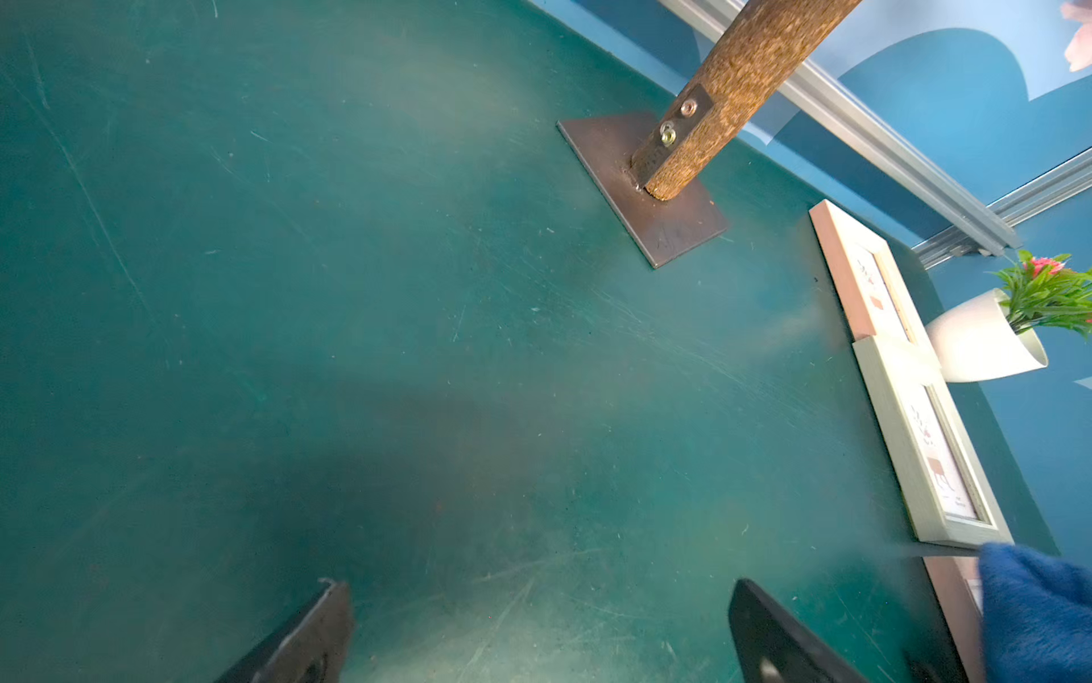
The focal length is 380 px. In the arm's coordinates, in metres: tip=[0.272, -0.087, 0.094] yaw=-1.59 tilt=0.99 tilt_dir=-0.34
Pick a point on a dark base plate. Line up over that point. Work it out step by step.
Dark base plate: at (673, 226)
Going straight down, the gripper lands at: (456, 562)
Offset right in the picture ≈ 0.160 m
Offset up in the picture ≈ 0.234 m
Picture right, in the arm's axes = (cos(yaw), sin(yaw)) = (cos(-1.59), sin(-1.59)) = (-0.019, -1.000)
Picture up, in the arm's axes = (-sin(yaw), cos(yaw)) = (1.000, -0.019)
Move = offset right × picture right + offset up × picture up = 0.160 × (-0.019, -1.000) + 0.234 × (1.000, -0.019) = (0.231, -0.164) m
Goal = tip + move = (0.272, -0.087) + (0.231, -0.164) = (0.503, -0.251) m
Length of the move = √(0.231² + (-0.164)²) = 0.283 m
Lined up before moving (within 0.02 m)? 0.283 ≥ 0.02, so no
